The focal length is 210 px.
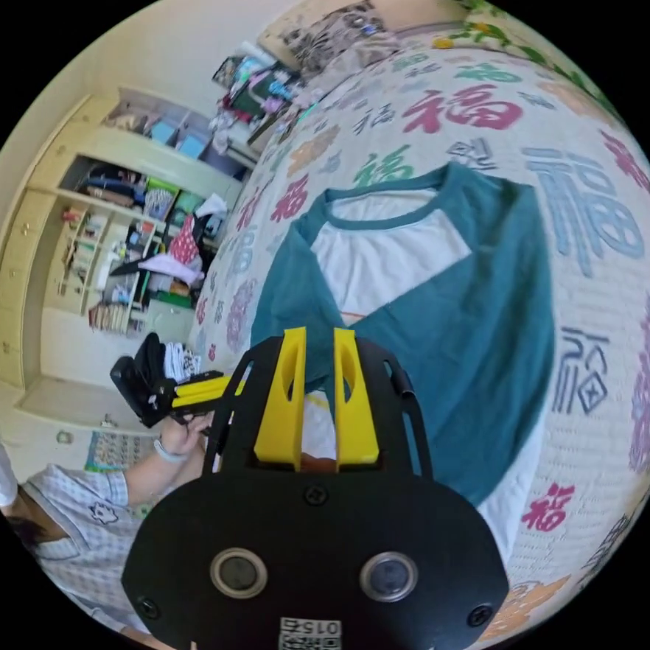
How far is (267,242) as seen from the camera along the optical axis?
1.313 ft

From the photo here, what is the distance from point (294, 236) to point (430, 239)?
208 mm

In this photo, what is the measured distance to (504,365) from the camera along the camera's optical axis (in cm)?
11.2

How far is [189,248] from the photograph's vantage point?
0.897m

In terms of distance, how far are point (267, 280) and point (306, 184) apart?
216mm

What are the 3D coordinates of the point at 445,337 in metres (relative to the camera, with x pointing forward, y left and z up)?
(0.146, -0.095, -0.009)

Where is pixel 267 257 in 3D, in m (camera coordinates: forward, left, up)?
(0.383, 0.111, 0.132)

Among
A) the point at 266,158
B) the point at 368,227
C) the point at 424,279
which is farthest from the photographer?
the point at 266,158

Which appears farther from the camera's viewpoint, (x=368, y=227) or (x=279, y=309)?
(x=279, y=309)

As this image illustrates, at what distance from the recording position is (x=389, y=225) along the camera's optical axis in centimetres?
20.4

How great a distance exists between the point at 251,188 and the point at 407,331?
81.1cm

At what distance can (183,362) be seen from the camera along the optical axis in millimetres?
529

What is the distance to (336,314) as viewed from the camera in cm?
22.2

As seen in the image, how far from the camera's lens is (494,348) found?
0.119m

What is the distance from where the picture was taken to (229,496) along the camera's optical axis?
0.128 ft

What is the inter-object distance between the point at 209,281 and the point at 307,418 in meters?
0.648

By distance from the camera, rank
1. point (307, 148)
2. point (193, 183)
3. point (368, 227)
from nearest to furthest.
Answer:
point (368, 227) < point (307, 148) < point (193, 183)

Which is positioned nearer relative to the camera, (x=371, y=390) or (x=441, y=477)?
(x=371, y=390)

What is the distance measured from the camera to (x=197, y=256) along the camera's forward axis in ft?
3.161

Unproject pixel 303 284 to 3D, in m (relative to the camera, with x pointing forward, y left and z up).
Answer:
(0.269, 0.028, 0.054)

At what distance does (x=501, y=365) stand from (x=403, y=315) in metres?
0.091

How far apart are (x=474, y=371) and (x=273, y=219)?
17.72 inches

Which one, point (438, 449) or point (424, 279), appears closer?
point (438, 449)
